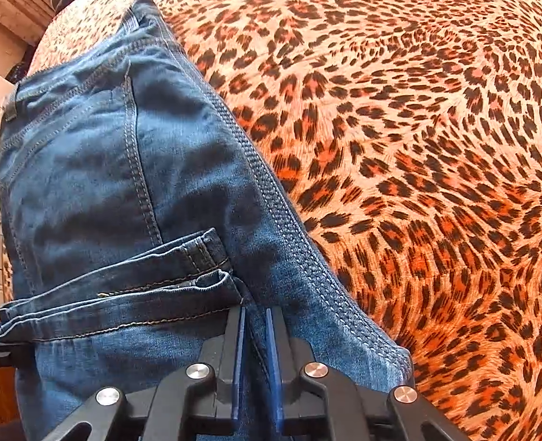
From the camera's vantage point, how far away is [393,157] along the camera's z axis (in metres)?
0.141

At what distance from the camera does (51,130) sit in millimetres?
163

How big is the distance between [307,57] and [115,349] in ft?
0.667

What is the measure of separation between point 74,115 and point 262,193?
15.1 centimetres

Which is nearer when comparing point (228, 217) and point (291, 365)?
point (291, 365)

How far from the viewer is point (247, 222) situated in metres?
0.124

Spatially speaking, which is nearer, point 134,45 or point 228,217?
point 228,217

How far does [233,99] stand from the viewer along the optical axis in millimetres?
173

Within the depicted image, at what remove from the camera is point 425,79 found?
148 mm

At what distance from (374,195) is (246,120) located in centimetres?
8.5

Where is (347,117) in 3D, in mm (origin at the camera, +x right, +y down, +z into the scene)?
(43, -58, 153)

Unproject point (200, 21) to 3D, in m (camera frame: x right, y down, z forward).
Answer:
(-0.057, -0.173, 0.205)

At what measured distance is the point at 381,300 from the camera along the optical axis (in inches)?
4.86

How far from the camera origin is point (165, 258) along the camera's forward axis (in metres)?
0.121

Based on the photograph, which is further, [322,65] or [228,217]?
[322,65]

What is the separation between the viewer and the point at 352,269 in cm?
13.0

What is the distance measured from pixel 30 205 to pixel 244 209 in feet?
0.502

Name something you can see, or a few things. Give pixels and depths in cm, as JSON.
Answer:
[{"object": "bed", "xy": [459, 149], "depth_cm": 13.2}]
